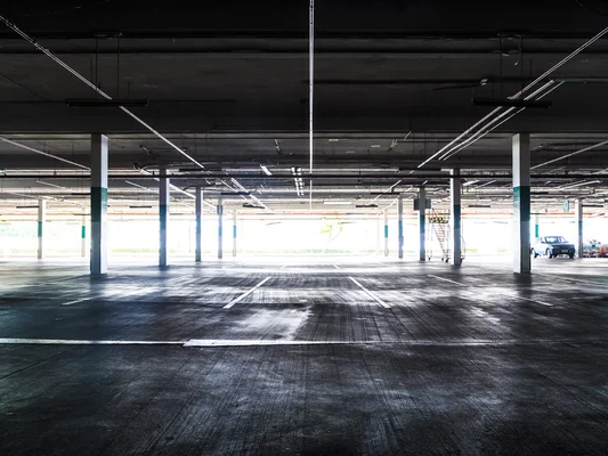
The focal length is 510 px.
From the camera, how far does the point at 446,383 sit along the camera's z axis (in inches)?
188

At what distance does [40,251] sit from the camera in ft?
168

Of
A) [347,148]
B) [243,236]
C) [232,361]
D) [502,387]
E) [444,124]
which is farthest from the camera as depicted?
[243,236]

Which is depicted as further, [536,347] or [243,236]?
[243,236]

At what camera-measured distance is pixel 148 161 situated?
2955 cm

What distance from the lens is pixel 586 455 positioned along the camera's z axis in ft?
10.2

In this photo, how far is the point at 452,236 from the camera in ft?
112

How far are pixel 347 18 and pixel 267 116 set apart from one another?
31.3ft

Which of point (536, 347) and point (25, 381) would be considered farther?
point (536, 347)

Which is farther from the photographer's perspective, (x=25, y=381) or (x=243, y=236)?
(x=243, y=236)

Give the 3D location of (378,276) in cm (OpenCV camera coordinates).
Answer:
(307, 201, 2099)

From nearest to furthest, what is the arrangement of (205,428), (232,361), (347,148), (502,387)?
1. (205,428)
2. (502,387)
3. (232,361)
4. (347,148)

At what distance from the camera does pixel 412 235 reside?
234 ft

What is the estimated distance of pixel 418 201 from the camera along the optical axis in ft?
137

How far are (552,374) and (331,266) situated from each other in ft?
83.7

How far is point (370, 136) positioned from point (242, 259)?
23.7m

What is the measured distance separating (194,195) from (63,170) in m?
12.3

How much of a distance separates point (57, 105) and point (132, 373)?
60.9ft

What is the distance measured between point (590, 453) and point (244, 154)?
27.6 m

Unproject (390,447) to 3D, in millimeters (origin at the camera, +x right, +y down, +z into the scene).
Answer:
(559, 1414, 3264)

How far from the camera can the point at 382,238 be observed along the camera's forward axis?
70.9m

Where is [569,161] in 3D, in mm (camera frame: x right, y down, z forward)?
(16048, -4030, 30327)

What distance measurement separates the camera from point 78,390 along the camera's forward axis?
4640 mm
